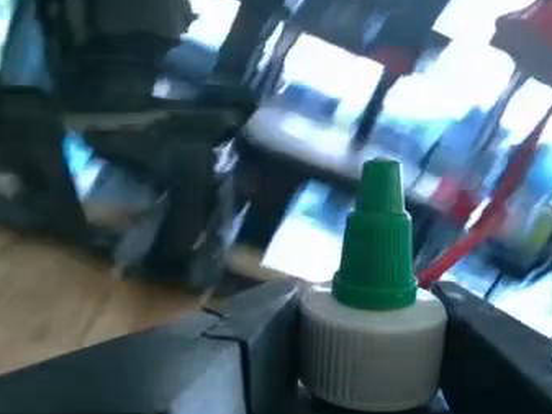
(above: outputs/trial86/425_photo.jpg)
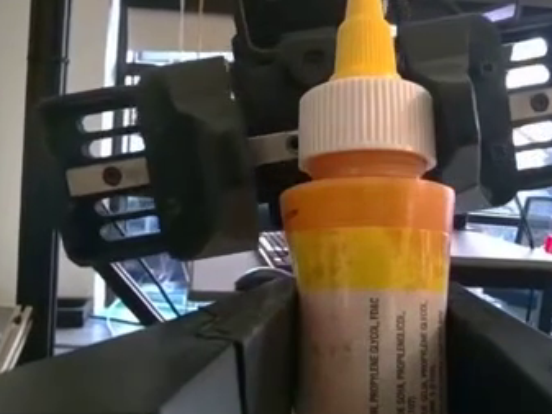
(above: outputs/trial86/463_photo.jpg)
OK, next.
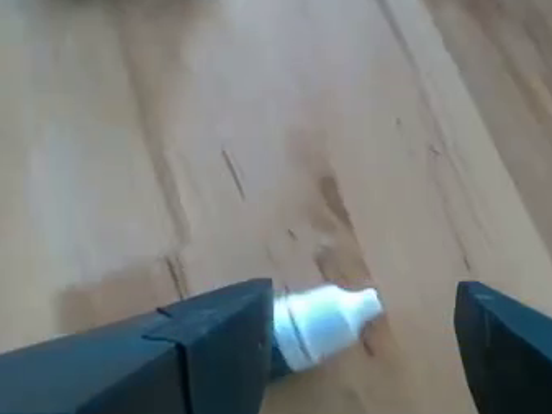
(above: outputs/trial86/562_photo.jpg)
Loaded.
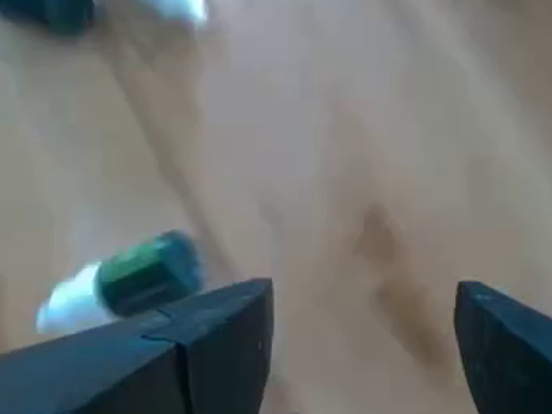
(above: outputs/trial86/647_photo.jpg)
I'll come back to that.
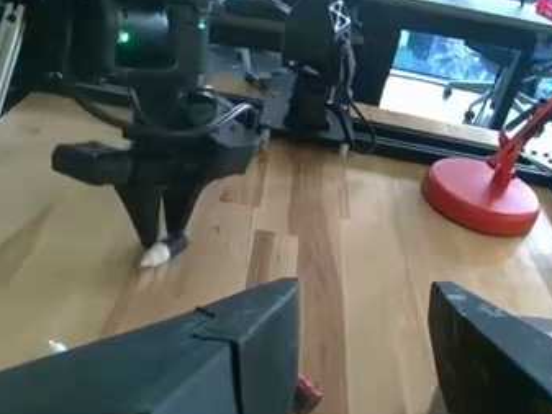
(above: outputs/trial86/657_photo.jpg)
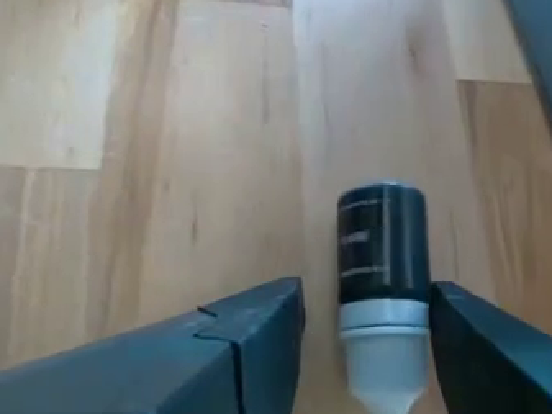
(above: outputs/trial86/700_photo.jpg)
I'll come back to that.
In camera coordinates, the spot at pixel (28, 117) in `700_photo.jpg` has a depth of 11.9 cm.
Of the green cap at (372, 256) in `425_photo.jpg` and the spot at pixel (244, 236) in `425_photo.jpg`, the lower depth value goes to the green cap at (372, 256) in `425_photo.jpg`.
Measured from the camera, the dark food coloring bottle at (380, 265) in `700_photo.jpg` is 10.0 cm away.
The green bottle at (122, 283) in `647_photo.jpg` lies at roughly 15.2 cm from the camera.
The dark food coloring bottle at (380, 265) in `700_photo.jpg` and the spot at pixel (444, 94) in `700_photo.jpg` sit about 5.9 cm from each other.
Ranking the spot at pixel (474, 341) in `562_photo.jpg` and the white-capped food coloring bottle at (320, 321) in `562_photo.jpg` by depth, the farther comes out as the white-capped food coloring bottle at (320, 321) in `562_photo.jpg`.
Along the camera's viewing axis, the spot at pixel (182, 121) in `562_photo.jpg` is 16.7 cm out.
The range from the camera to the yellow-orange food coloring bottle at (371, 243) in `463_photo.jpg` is 8.8 cm.
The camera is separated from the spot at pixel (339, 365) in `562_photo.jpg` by 13.7 cm.
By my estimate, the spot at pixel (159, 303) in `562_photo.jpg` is 15.3 cm from the camera.
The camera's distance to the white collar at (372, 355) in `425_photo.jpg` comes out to 8.4 cm.
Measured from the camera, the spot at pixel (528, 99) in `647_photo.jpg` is 13.5 cm away.
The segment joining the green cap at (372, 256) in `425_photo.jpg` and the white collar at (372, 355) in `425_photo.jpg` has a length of 1.7 cm.
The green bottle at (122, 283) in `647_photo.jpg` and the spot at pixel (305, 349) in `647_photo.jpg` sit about 5.5 cm from each other.
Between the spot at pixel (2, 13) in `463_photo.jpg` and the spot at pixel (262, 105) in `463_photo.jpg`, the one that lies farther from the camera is the spot at pixel (2, 13) in `463_photo.jpg`.
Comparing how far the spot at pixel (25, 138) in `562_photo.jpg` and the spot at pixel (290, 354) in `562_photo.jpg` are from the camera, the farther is the spot at pixel (25, 138) in `562_photo.jpg`.
